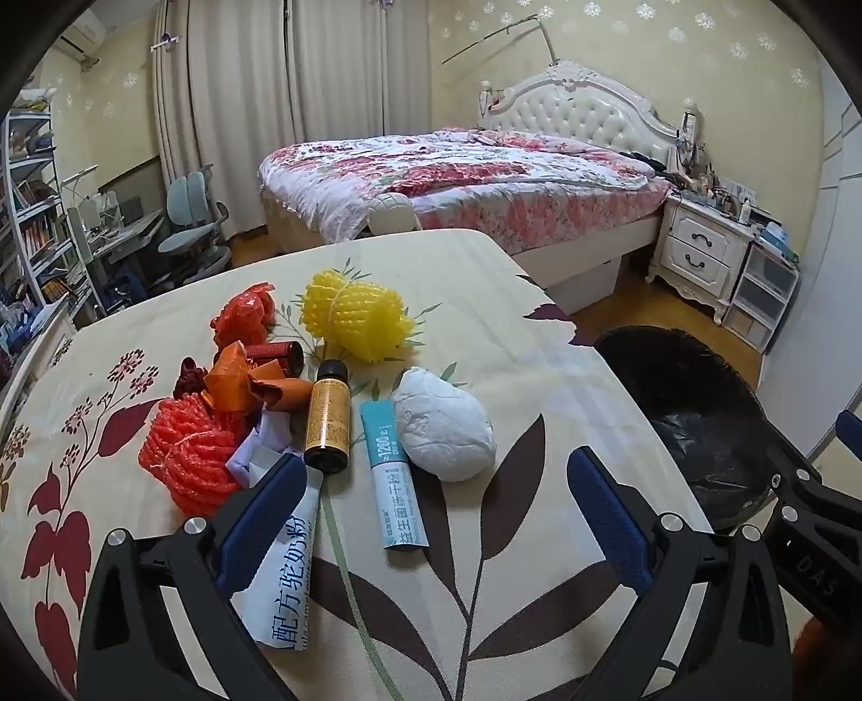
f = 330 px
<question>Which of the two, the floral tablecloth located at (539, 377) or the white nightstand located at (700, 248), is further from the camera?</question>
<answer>the white nightstand</answer>
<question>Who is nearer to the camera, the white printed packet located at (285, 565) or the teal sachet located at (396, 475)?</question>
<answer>the white printed packet</answer>
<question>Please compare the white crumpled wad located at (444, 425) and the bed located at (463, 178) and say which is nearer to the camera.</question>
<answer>the white crumpled wad</answer>
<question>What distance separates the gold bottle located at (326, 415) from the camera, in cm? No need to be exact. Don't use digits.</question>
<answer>seventeen centimetres</answer>
